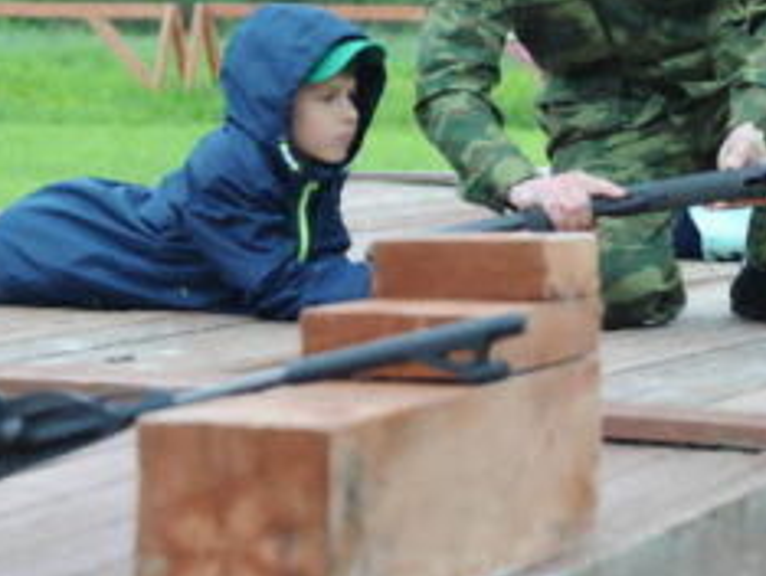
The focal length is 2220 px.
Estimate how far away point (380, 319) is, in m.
2.268
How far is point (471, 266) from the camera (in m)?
2.373
